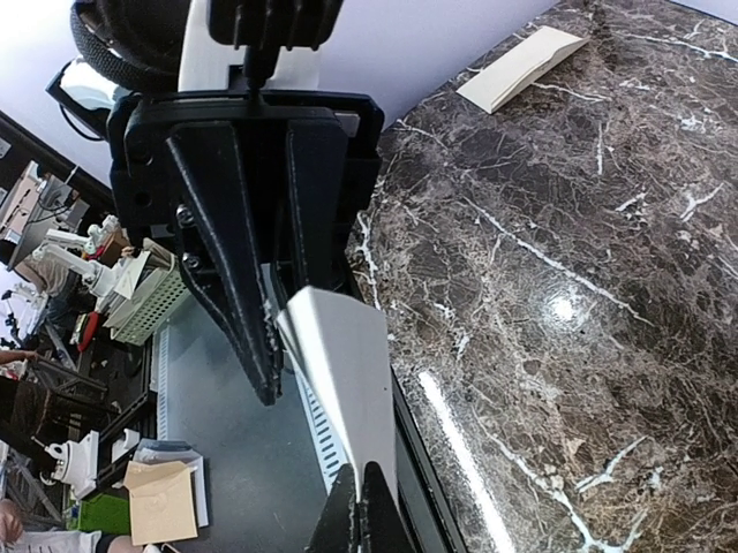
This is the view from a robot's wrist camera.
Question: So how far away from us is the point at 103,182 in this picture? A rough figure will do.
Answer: 24 inches

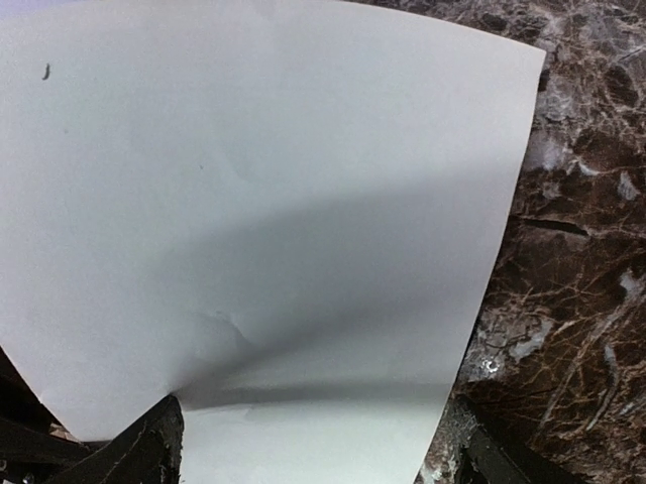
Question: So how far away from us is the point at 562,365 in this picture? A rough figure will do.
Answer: 3 inches

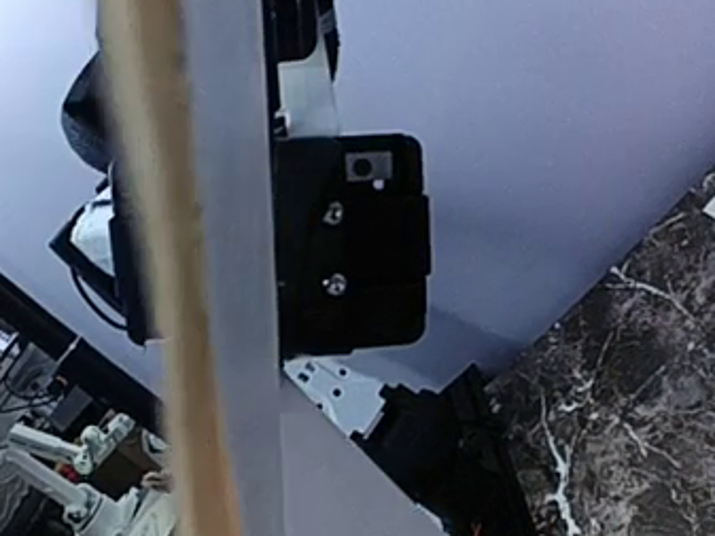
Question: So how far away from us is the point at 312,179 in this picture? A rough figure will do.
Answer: 8 inches

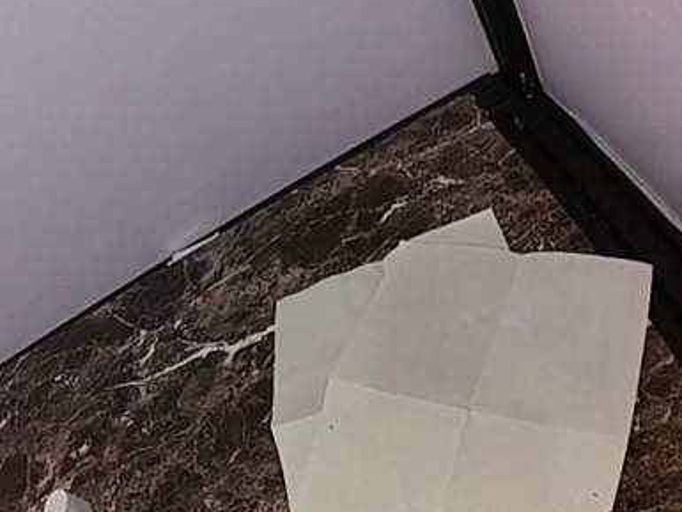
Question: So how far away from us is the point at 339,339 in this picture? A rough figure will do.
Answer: 17 inches

